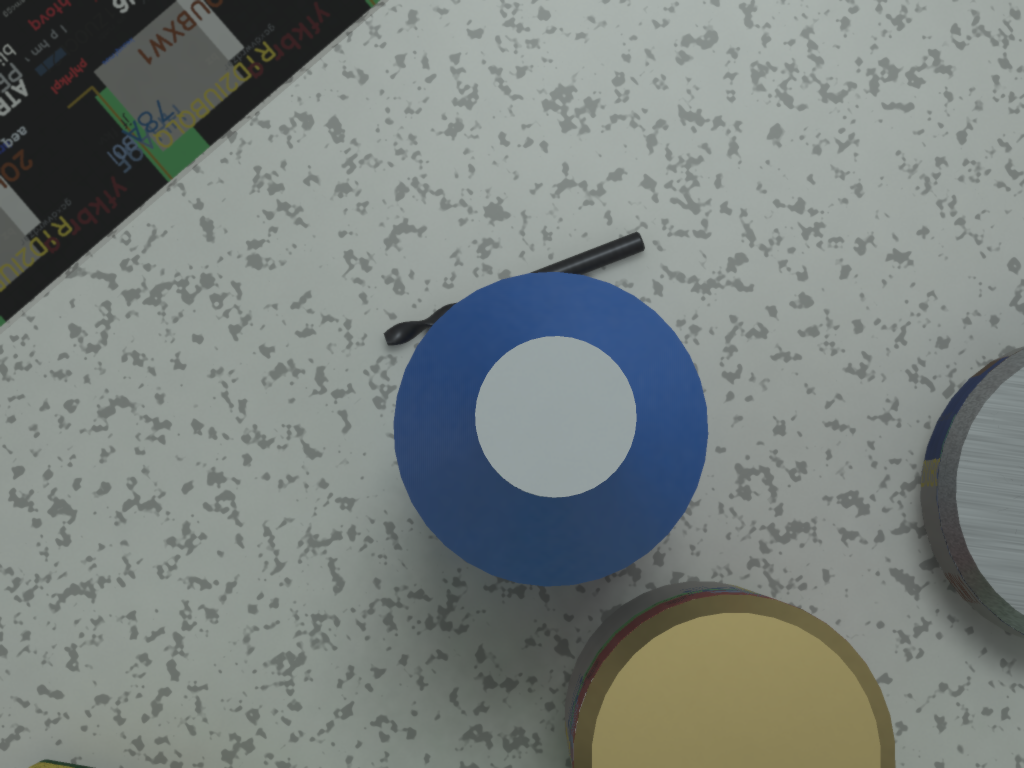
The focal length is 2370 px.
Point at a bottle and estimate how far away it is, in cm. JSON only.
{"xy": [550, 429], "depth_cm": 43.9}
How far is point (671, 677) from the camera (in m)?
0.540
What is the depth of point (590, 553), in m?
0.490
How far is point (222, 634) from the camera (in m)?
0.651
